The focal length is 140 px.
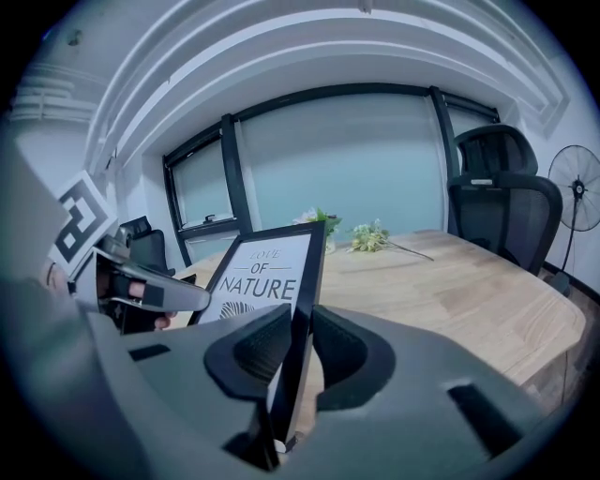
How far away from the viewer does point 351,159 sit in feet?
2.915

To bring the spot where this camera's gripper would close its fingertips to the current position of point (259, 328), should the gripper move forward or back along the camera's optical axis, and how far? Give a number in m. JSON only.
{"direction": "back", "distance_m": 0.040}

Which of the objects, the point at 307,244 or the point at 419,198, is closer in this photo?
the point at 307,244

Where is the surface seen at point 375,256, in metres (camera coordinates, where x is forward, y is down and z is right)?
(0.468, 0.071, 0.264)

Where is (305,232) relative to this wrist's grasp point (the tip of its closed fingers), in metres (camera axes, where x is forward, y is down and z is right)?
(0.055, -0.058, 0.011)

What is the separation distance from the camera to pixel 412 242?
50.8cm

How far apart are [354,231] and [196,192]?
145.7 cm

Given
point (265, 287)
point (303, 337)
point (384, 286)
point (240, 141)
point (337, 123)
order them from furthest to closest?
point (240, 141) > point (337, 123) > point (384, 286) > point (265, 287) > point (303, 337)

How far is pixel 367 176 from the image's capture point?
35.26 inches

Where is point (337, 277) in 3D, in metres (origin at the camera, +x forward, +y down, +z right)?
(0.393, 0.117, 0.105)

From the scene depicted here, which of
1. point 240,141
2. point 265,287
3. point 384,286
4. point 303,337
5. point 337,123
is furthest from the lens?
point 240,141

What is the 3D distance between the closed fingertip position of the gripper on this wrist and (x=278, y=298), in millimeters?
25

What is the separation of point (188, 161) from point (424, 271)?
1854 mm

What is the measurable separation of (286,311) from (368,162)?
107.7 cm

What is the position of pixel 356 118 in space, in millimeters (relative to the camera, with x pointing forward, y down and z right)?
(795, -841, 393)

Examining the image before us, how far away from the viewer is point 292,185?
39.99 inches

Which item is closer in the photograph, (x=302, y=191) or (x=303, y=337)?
(x=303, y=337)

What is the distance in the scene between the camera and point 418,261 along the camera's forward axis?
0.370 metres

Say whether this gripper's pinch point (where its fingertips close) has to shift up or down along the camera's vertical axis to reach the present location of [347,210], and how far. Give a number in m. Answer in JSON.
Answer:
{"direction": "up", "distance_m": 0.242}

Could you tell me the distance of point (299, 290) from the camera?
0.409 ft

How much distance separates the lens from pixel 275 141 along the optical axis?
0.943m

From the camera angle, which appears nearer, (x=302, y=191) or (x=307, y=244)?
(x=307, y=244)

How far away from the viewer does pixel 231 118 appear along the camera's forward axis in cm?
86.2

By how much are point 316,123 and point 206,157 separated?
3.240 ft

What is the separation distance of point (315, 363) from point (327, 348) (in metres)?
0.143

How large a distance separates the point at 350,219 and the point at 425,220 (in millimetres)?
603

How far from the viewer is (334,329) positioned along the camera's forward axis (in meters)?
0.078
